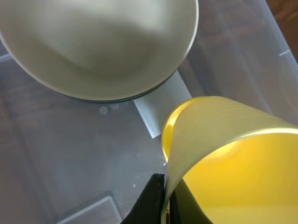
50 cm: is the container near 55,155 farther than that from the camera? (yes/no)
Answer: no
8.2 cm: is point 48,17 farther than that from the camera? (yes/no)
Answer: yes
14 cm: is point 284,48 farther than that from the camera? (yes/no)
Answer: yes
